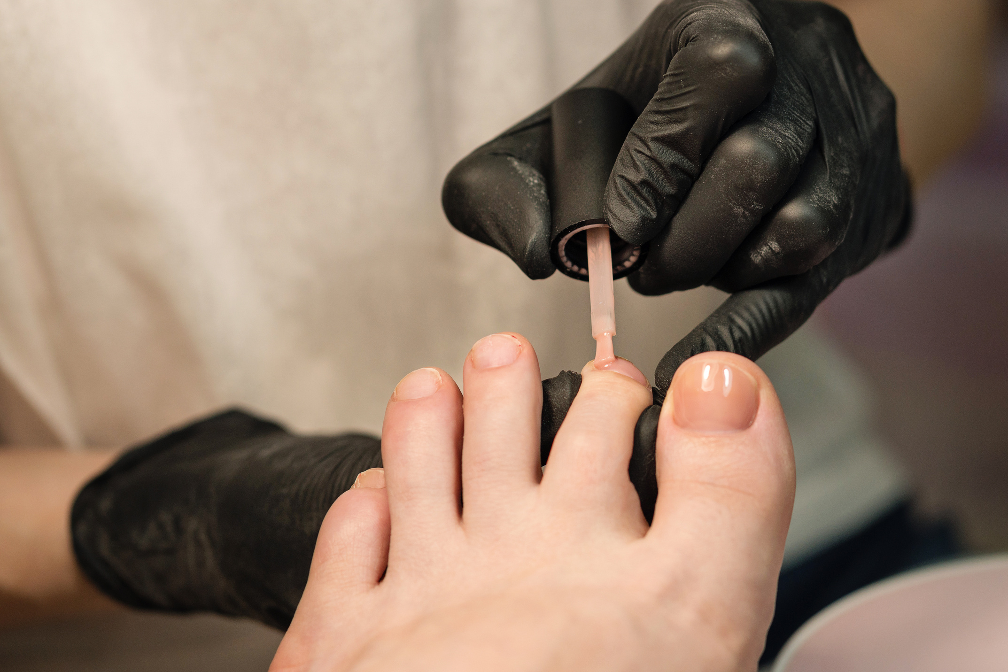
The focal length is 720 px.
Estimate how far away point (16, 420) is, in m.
0.221
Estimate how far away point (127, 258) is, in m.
0.204
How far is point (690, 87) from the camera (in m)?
0.117
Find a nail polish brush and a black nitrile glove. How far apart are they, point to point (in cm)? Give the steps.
Nail polish brush: at (583, 202), depth: about 12.0 cm
Black nitrile glove: at (216, 516), depth: about 16.1 cm
Difference across the image: about 9.9 cm
Depth difference = 16.1 - 12.0 = 4.1 cm
Straight-line distance = sqrt(difference across the image^2 + depth difference^2) = sqrt(9.9^2 + 4.1^2) = 10.7 cm
